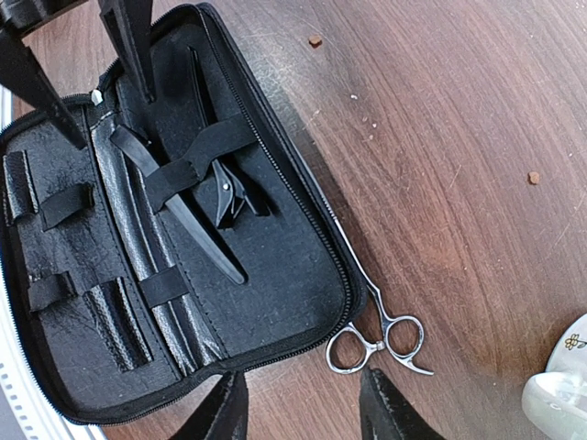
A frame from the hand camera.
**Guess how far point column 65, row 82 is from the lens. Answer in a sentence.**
The distance between the lens and point column 65, row 82 is 20.0 centimetres.

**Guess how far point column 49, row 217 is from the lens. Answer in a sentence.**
The distance between the lens and point column 49, row 217 is 15.5 centimetres.

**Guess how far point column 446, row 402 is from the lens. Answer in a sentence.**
The distance between the lens and point column 446, row 402 is 15.3 centimetres.

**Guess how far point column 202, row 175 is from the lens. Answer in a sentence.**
The distance between the lens and point column 202, row 175 is 15.9 centimetres.

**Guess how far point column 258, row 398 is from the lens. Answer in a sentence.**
The distance between the lens and point column 258, row 398 is 16.4 centimetres.

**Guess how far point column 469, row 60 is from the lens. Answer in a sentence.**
The distance between the lens and point column 469, row 60 is 17.1 centimetres.

